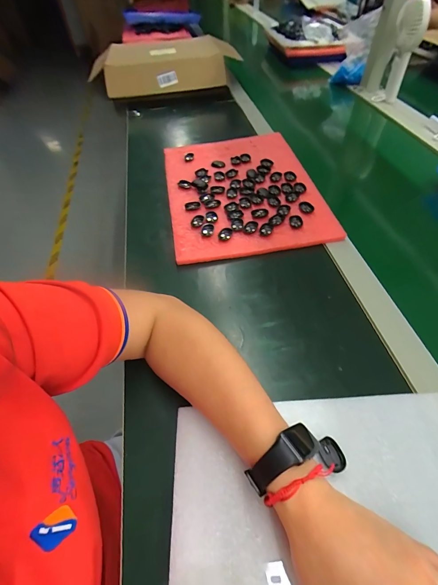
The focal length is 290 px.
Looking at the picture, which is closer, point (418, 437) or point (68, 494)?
point (68, 494)

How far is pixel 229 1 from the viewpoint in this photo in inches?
72.04

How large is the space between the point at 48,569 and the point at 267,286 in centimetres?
33.5

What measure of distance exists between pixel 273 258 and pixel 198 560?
0.341 meters

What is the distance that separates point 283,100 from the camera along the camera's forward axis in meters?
1.171

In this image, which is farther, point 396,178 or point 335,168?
point 335,168

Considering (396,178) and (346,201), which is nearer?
(396,178)

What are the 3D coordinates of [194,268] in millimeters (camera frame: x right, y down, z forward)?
(-36, -36, 435)

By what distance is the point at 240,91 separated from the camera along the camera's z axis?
33.75 inches

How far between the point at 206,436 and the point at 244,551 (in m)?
0.089

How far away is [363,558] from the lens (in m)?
0.177

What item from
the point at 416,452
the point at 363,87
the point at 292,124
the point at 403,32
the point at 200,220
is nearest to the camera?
the point at 416,452

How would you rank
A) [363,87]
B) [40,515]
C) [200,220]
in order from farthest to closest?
[363,87] > [200,220] > [40,515]

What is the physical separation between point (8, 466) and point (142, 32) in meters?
1.671

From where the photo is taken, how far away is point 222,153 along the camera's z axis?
609mm

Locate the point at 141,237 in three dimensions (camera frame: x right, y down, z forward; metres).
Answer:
(-0.129, -0.092, 0.490)

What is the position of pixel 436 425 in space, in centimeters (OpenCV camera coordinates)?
(20.7, 12.7, 28.0)

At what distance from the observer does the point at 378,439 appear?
0.274m

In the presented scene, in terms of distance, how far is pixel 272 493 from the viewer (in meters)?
0.210

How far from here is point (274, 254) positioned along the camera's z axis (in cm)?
43.5

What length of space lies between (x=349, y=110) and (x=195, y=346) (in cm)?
97.9

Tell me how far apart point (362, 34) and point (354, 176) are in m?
0.365

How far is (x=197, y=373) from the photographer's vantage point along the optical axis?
262 millimetres
